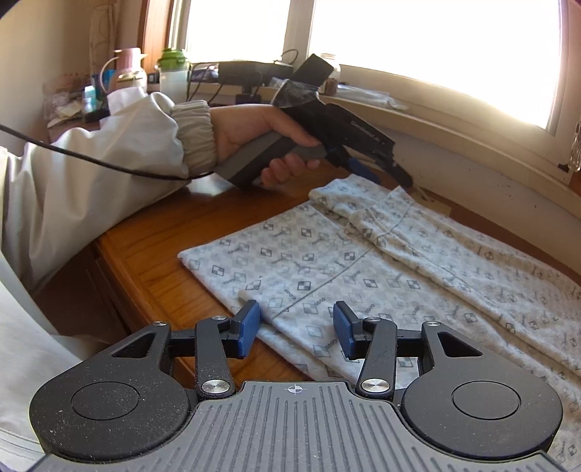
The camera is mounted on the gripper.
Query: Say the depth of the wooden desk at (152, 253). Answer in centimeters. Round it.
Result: About 22 centimeters.
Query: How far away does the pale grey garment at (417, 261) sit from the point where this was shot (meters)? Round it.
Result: About 0.22 meters.
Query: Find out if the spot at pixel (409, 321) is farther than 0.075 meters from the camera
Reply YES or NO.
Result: YES.
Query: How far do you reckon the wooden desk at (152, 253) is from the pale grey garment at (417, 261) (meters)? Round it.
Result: About 0.23 meters.
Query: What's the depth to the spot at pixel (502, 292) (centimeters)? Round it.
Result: About 20 centimeters.
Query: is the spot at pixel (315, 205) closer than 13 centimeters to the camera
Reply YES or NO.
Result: NO.
